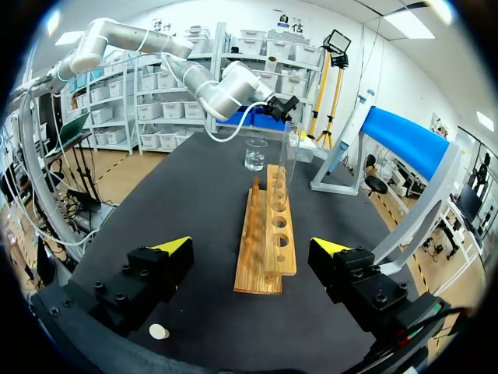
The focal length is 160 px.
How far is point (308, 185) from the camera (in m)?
0.466
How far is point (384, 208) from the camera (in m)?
1.678
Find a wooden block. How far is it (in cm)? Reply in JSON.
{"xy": [278, 248], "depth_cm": 17.7}
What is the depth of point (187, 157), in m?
0.525
